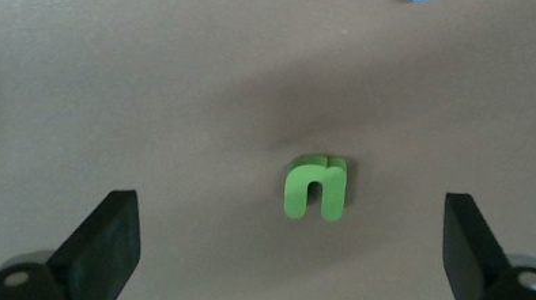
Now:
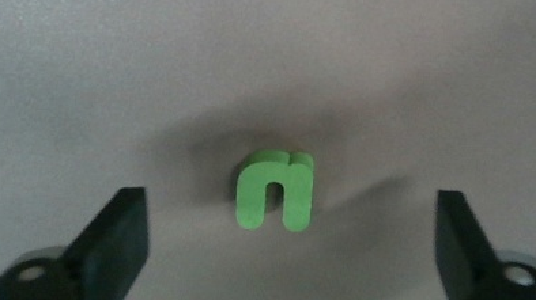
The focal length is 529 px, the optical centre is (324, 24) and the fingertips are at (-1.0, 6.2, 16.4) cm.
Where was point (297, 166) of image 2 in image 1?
[333, 169]
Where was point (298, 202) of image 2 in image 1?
[334, 198]
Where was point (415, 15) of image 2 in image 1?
[431, 50]
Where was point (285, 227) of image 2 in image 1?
[323, 217]
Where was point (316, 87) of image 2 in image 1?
[350, 107]
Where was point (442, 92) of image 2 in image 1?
[453, 112]
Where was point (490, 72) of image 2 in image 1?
[492, 96]
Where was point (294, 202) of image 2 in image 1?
[331, 198]
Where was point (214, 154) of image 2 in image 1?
[267, 157]
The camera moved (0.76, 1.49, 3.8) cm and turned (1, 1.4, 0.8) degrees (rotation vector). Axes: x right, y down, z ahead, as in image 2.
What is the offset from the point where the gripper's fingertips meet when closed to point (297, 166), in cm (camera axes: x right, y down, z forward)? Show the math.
Match in image 1: (333, 169)
Lens distortion: small
Without the rotation = (333, 169) rotated by (-1, -1.4, -0.8) degrees = (322, 179)
Shift in x = 322 - 297 = 25 px
Pixels from centre = 322 - 324 = -2 px
Depth = (focal length · move right - pixels from centre · move ahead) / shift = (529 · 0.76 - (-2) · 3.8) / 25 = (402.04 - (-7.6)) / 25 = 409.64 / 25 = 16.4 cm
Right of the camera = (x - centre x) · depth / focal length = (297 - 324) · 16.4 / 529 = -0.8 cm
Down from the camera = (y - centre y) · depth / focal length = (166 - 24) · 16.4 / 529 = 4.4 cm
Offset = (right, down, depth) - fingertips = (-0.8, 4.4, 16.4) - (-1.0, 6.2, 16.4) = (0.2, -1.8, 0.0) cm
Between the fingers? no
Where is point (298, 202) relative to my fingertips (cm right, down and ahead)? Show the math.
Match in image 1: (334, 198)
Lens distortion: small
Without the rotation = (334, 198) rotated by (-1, -1.4, -0.8) degrees = (324, 208)
Shift in x = 324 - 298 = 26 px
Pixels from centre = 324 - 324 = 0 px
Depth = (focal length · move right - pixels from centre · move ahead) / shift = (529 · 0.76 - 0 · 3.8) / 26 = (402.04 - 0) / 26 = 402.04 / 26 = 15.5 cm
Right of the camera = (x - centre x) · depth / focal length = (298 - 324) · 15.5 / 529 = -0.8 cm
Down from the camera = (y - centre y) · depth / focal length = (202 - 24) · 15.5 / 529 = 5.2 cm
Offset = (right, down, depth) - fingertips = (-0.8, 5.2, 15.5) - (-1.0, 6.2, 16.4) = (0.2, -1.0, -0.9) cm
Between the fingers? maybe
